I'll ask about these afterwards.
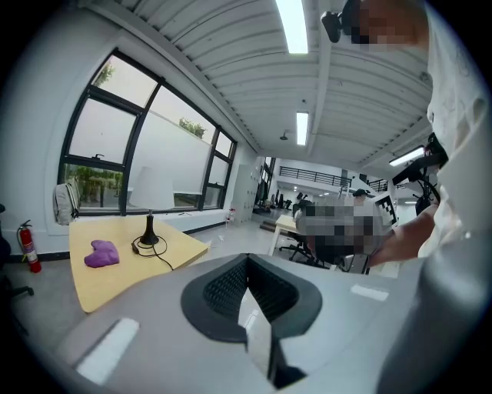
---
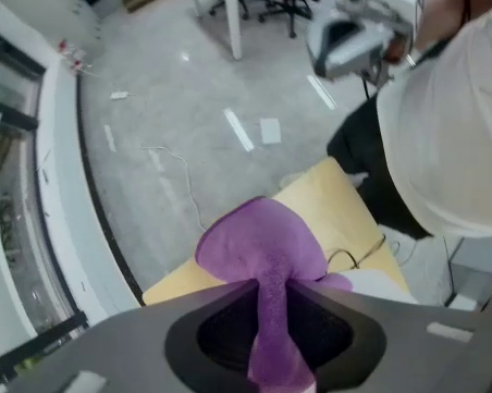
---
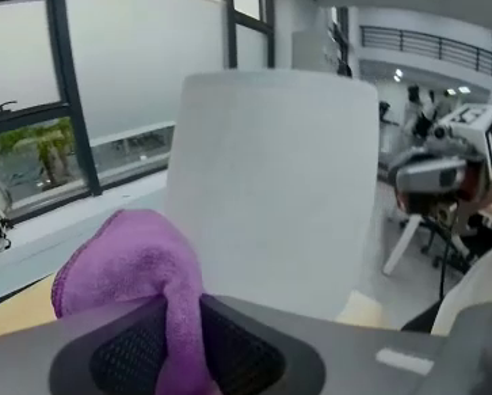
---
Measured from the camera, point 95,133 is 3.8 ft away.
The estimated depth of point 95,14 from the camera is 2.7 ft.
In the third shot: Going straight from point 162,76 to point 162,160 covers 2.5 ft.
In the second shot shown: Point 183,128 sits 3.8 ft from the camera.
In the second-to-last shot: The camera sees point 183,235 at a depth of 3.7 ft.
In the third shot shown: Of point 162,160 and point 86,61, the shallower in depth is point 86,61.
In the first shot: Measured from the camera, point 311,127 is 7.0 ft away.
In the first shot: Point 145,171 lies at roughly 1.3 ft from the camera.
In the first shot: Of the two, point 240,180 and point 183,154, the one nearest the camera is point 183,154.
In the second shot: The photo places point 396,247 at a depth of 3.3 ft.
